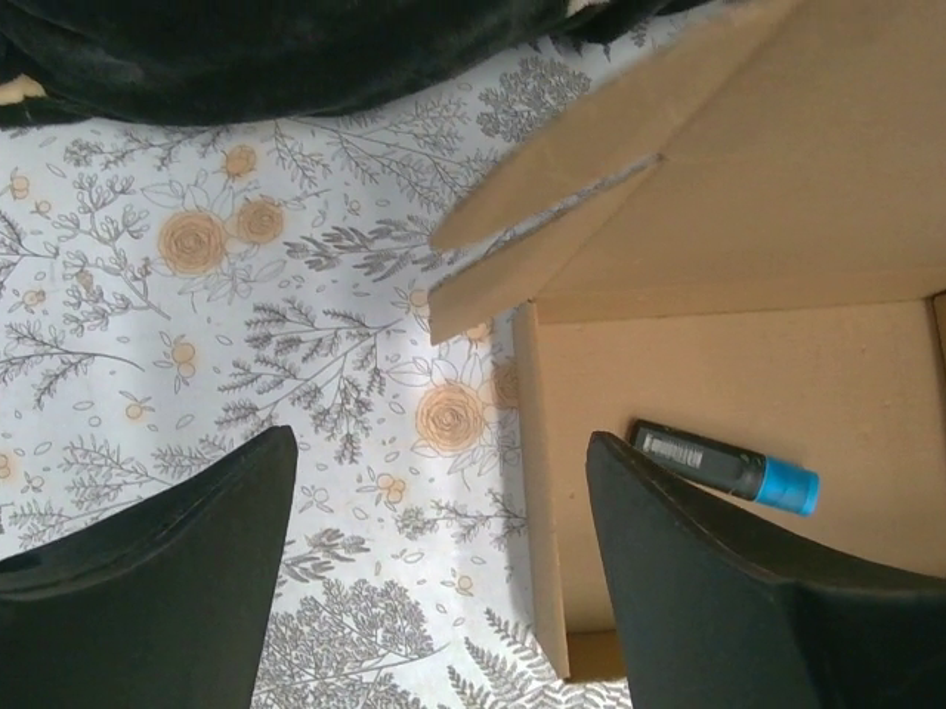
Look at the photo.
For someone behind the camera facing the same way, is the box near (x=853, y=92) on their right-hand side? Yes
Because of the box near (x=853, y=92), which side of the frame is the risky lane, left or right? Right
